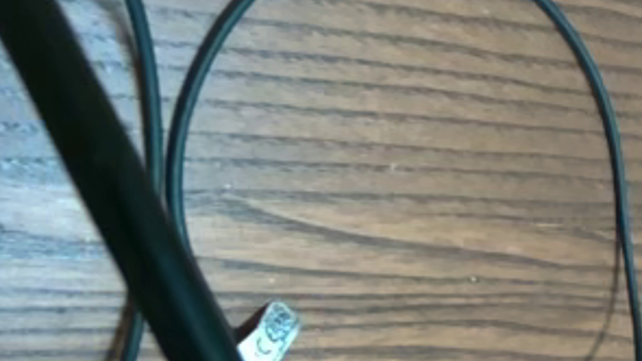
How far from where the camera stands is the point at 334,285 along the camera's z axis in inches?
7.47

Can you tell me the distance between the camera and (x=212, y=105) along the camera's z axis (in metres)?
0.17

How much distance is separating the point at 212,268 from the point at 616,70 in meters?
0.17

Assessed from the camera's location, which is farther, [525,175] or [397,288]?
[525,175]

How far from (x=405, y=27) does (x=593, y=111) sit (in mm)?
86

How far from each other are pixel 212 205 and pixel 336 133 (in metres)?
0.04

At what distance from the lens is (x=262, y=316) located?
0.18 metres

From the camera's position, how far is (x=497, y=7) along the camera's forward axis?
22.1 centimetres

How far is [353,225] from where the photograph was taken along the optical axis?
0.19m

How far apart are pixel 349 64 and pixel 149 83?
0.06 m

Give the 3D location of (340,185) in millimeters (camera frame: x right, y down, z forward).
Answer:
(6, 2, 191)

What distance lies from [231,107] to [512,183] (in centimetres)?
9.8

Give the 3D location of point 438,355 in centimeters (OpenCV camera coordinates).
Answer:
(3.6, 5.3, 20.8)

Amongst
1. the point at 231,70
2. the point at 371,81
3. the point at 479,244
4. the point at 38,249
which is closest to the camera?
the point at 38,249

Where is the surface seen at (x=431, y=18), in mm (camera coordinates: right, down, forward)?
(33, -47, 208)

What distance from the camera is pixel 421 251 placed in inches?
8.05

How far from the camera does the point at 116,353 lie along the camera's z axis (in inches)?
6.33

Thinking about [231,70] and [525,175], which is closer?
[231,70]

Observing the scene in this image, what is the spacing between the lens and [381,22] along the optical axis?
198 mm

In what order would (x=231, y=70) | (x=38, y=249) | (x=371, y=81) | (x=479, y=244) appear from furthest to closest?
(x=479, y=244) → (x=371, y=81) → (x=231, y=70) → (x=38, y=249)

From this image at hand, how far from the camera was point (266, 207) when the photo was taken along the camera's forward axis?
0.18m

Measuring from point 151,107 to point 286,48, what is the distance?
3.9 cm

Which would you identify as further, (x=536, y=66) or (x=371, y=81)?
(x=536, y=66)
